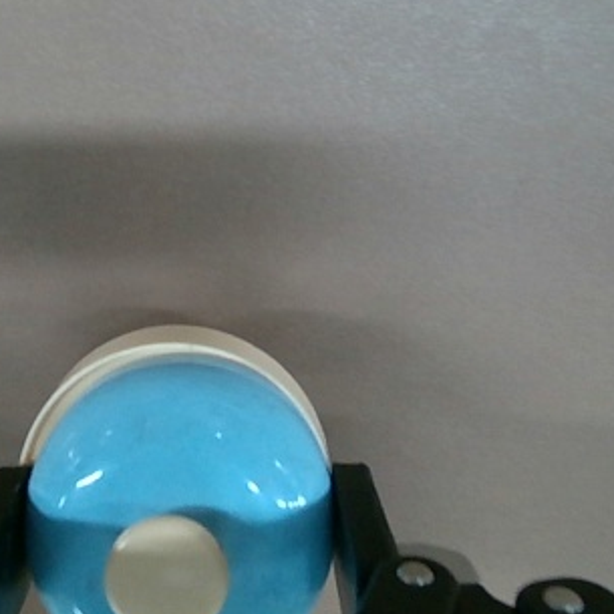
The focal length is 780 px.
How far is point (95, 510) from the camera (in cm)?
12.9
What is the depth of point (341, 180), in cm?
18.6
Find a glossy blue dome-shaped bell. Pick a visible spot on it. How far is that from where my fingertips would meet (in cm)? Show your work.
Where the fingertips would meet: at (180, 500), depth ~ 16.4 cm
Glossy blue dome-shaped bell: at (180, 480), depth ~ 12.9 cm
Ahead = object depth - fingertip depth = 12.9 - 16.4 = -3.5 cm
Right of the fingertips ~ 0.2 cm
Down from the fingertips ~ -1.6 cm
Straight-line distance = sqrt(ahead**2 + right**2 + down**2) = sqrt((-3.5)**2 + 0.2**2 + (-1.6)**2) = 3.9 cm
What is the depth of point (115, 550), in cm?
12.4
